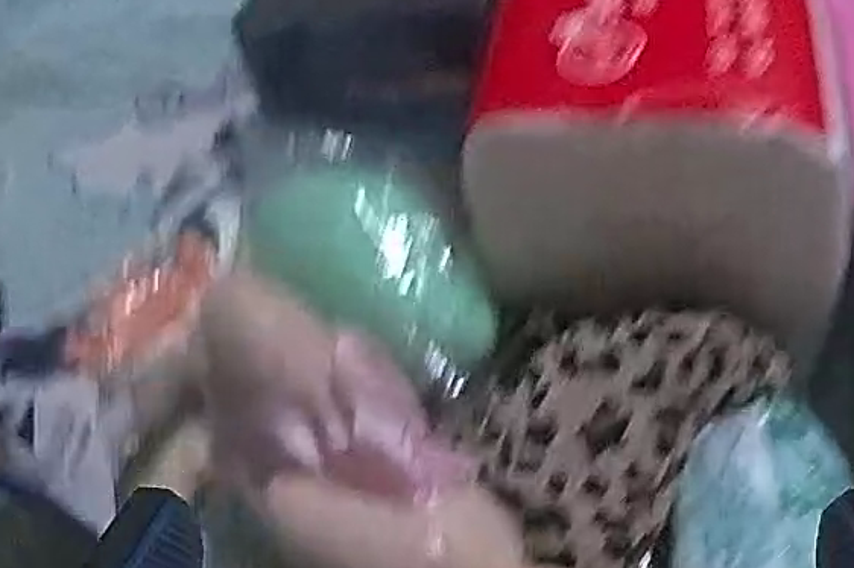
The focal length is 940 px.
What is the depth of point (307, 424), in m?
0.146
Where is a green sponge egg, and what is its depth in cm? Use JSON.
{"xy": [382, 255], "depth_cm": 18.9}
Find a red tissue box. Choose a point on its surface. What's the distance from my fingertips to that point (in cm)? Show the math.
Where the fingertips would meet: pixel (525, 507), depth ≈ 12.9 cm
Red tissue box: pixel (658, 29), depth ≈ 18.5 cm
Ahead = object depth - fingertip depth = 18.5 - 12.9 = 5.6 cm
Right of the fingertips ≈ 2.7 cm
Down from the fingertips ≈ -8.1 cm
Straight-line distance = √(ahead² + right² + down²) = √(5.6² + 2.7² + (-8.1)²) = 10.2 cm
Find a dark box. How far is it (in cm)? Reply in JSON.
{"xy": [382, 0], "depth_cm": 24.4}
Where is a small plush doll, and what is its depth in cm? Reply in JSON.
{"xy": [382, 501], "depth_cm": 14.3}
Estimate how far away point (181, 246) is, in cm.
20.5
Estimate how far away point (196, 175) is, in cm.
30.4
